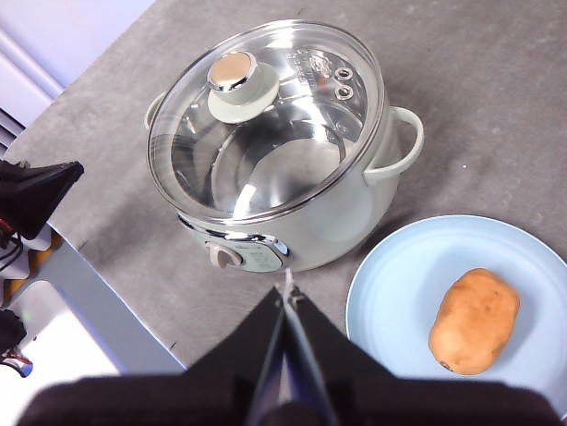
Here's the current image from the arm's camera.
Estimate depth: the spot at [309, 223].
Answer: About 36.2 centimetres
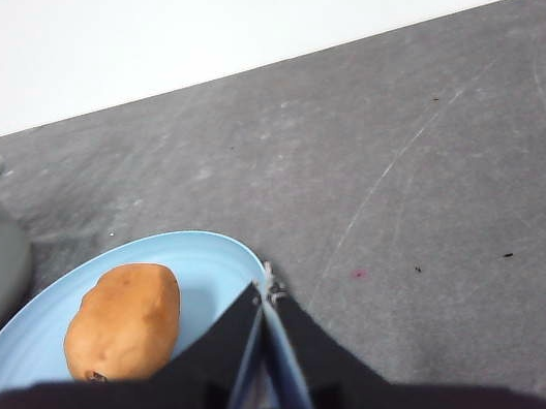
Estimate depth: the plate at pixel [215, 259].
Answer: About 35.0 centimetres
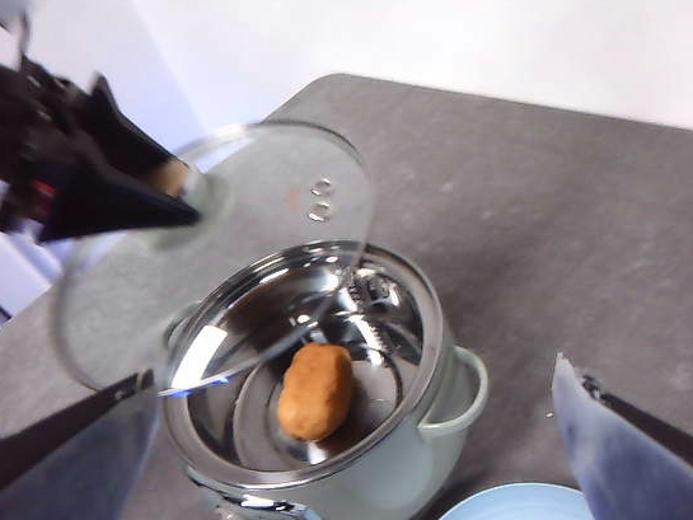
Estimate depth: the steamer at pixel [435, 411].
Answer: About 40.6 centimetres
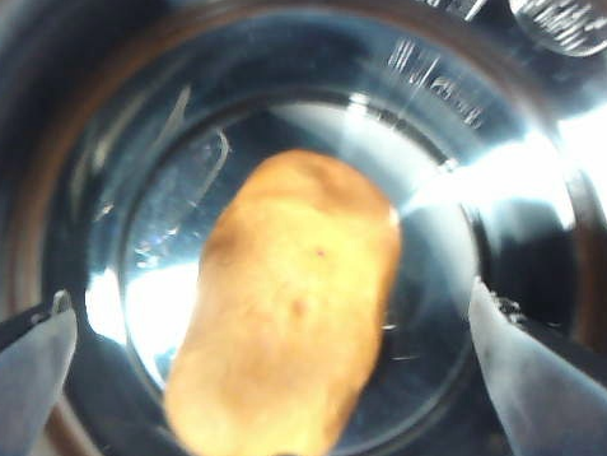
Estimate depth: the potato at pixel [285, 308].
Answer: About 14.8 centimetres
